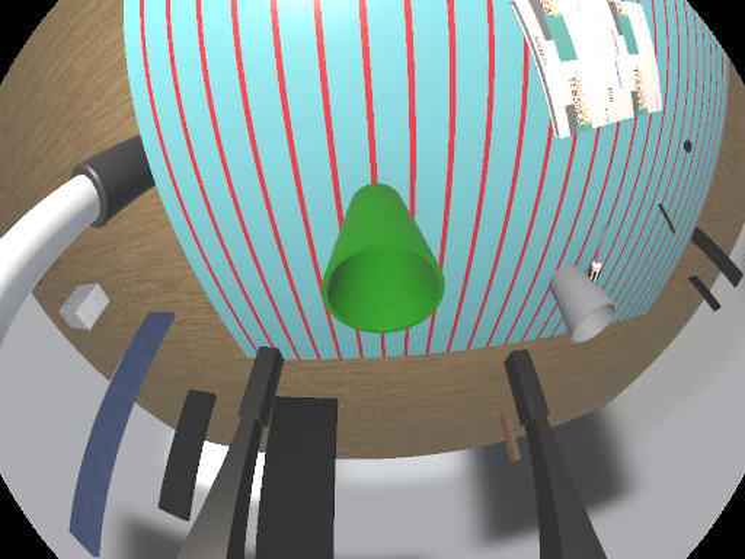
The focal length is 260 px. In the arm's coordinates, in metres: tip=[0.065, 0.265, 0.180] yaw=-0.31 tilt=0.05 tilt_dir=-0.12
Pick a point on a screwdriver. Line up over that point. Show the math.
Screwdriver: at (595, 264)
Spot straight below the gripper: (381, 204)
Gap right in the picture: about 0.295 m
Gap up in the picture: about -0.057 m
Picture right, in the arm's axes = (cos(yaw), sin(yaw)) = (cos(-0.31), sin(-0.31)) = (0.952, -0.305)
Picture up, in the arm's axes = (-sin(yaw), cos(yaw)) = (0.305, 0.952)
Move = gap right * picture right + gap up * picture up = 0.295 * (0.952, -0.305) + (-0.057) * (0.305, 0.952) = (0.263, -0.144) m
Target = tip + move = (0.065, 0.265) + (0.263, -0.144) = (0.328, 0.121) m
Length of the move = sqrt(0.263^2 + (-0.144)^2) = 0.300 m
Lined up to begin with (within 0.02 m)? 0.300 >= 0.02, so no
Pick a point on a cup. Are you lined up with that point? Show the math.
Cup: at (381, 274)
Spot straight below the gripper: (381, 204)
Gap right in the picture: about -0.001 m
Gap up in the picture: about -0.033 m
Picture right, in the arm's axes = (cos(yaw), sin(yaw)) = (cos(-0.31), sin(-0.31)) = (0.952, -0.305)
Picture up, in the arm's axes = (-sin(yaw), cos(yaw)) = (0.305, 0.952)
Move = gap right * picture right + gap up * picture up = -0.001 * (0.952, -0.305) + (-0.033) * (0.305, 0.952) = (-0.011, -0.031) m
Target = tip + move = (0.065, 0.265) + (-0.011, -0.031) = (0.054, 0.234) m
Length of the move = sqrt((-0.011)^2 + (-0.031)^2) = 0.033 m
Lined up (within 0.02 m)? 0.033 >= 0.02, so no
